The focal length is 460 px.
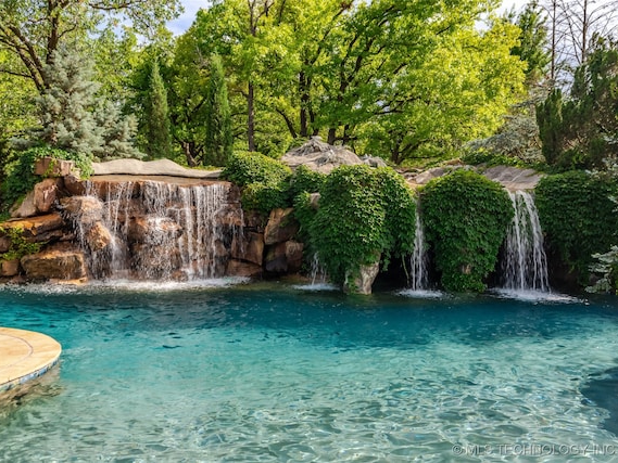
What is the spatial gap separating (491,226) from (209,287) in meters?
8.32

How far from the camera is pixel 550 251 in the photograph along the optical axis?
47.5ft

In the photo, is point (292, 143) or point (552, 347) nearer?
point (552, 347)

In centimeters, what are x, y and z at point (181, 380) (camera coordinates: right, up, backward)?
(-179, -209, -648)

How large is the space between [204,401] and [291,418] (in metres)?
1.18

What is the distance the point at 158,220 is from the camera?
1495cm

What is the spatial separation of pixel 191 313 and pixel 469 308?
21.5ft

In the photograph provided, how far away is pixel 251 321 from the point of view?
9.66 m

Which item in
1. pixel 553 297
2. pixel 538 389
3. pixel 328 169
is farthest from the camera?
pixel 328 169

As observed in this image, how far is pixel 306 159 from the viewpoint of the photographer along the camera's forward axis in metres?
18.5

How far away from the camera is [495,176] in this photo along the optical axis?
687 inches

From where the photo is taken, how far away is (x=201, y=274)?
15127mm

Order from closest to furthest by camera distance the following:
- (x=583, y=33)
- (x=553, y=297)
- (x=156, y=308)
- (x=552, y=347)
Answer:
(x=552, y=347)
(x=156, y=308)
(x=553, y=297)
(x=583, y=33)

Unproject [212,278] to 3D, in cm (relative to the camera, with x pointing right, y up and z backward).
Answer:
(-321, -155, -1526)

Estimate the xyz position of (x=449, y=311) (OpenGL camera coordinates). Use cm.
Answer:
(326, -187, -1080)

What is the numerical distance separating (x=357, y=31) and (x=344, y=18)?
1893 millimetres

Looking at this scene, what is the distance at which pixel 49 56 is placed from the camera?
2102 cm

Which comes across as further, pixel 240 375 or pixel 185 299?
pixel 185 299

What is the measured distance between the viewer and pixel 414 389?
624 cm

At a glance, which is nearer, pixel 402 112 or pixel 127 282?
pixel 127 282

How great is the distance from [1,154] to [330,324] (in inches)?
618

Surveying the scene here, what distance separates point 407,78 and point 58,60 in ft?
50.6

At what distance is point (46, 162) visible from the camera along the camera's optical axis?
1559cm
